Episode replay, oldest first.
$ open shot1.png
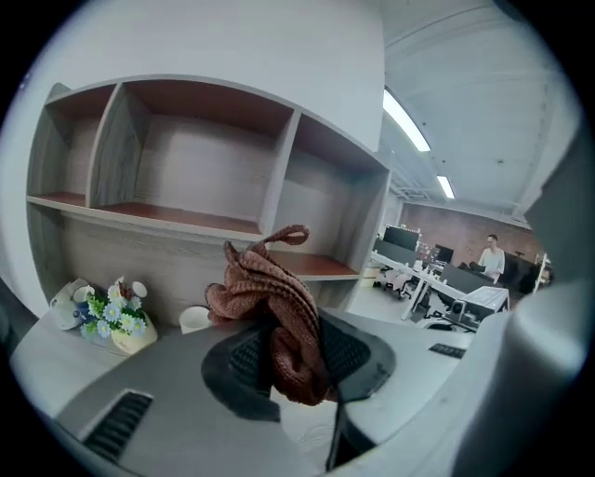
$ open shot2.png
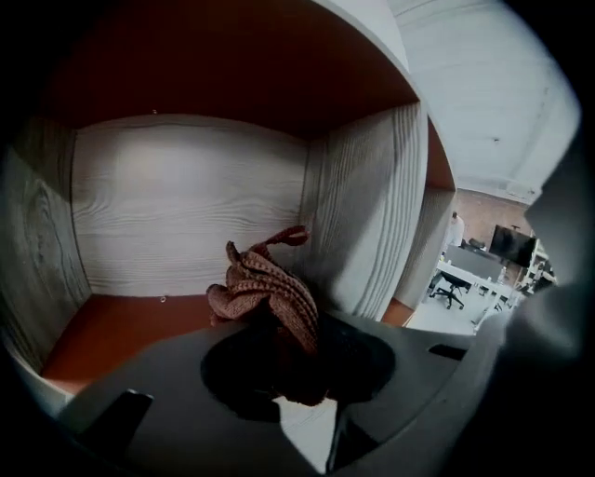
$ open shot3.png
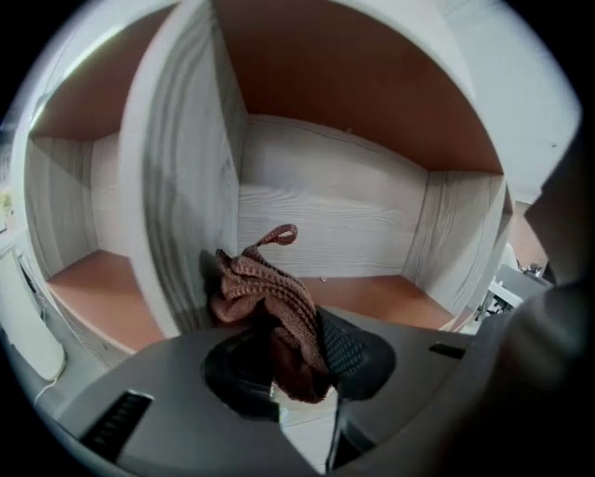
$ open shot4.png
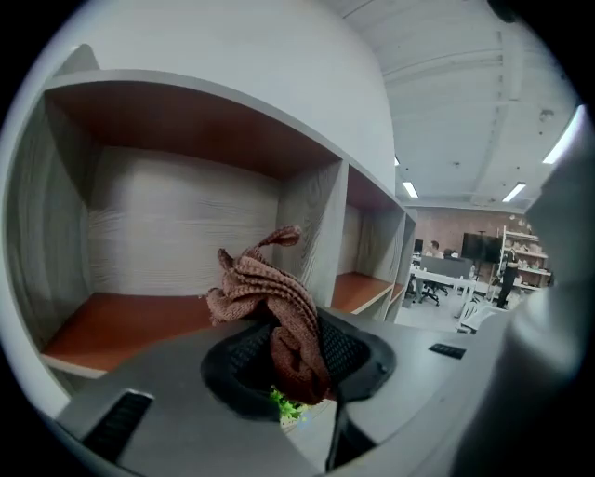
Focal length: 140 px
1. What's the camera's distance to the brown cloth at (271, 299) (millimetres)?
87 millimetres
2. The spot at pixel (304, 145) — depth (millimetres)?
131 millimetres
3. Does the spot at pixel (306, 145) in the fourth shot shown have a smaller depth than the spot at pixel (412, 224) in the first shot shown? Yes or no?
yes
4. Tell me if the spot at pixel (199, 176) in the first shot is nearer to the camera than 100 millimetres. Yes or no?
no
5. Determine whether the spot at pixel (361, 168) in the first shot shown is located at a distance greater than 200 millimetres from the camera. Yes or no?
yes
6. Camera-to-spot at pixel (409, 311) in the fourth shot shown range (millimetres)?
2083 millimetres
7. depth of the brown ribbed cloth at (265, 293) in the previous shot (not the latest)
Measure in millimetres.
79 millimetres
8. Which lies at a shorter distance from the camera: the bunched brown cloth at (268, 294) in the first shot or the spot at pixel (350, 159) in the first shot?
the bunched brown cloth at (268, 294) in the first shot
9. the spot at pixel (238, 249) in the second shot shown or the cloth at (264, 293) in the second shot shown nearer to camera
the cloth at (264, 293) in the second shot shown
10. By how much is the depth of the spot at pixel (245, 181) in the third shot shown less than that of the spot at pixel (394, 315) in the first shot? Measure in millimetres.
1752 millimetres
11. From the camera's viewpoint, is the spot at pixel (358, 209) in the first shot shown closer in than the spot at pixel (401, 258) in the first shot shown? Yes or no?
yes
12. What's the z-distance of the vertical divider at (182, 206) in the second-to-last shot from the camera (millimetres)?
58 millimetres
